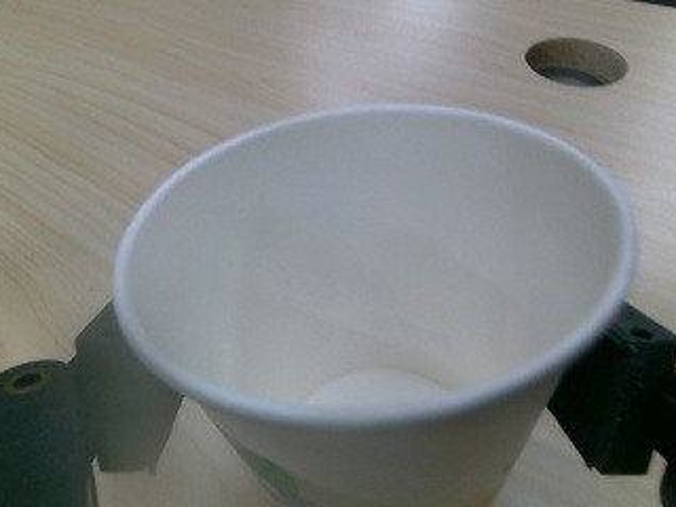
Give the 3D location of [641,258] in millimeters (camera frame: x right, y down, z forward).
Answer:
(107, 2, 167)

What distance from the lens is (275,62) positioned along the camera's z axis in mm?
258

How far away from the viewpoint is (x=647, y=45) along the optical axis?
25.6 cm

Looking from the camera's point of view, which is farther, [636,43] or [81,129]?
[636,43]

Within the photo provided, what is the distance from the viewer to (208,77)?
251 mm

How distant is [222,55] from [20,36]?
149 millimetres

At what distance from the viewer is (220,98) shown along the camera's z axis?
238 mm

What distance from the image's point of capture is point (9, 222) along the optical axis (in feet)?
0.608

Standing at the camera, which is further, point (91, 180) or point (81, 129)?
point (81, 129)

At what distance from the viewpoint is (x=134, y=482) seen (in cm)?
12.2

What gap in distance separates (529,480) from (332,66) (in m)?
0.216

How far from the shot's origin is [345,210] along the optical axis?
0.093m

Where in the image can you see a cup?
[379, 267]

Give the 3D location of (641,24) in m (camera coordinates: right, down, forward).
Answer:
(0.173, -0.131, 0.270)

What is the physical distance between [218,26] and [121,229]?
0.569 feet

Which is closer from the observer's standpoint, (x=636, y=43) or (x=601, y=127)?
(x=601, y=127)

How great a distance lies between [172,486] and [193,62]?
0.228 metres

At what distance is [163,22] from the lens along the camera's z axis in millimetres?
296
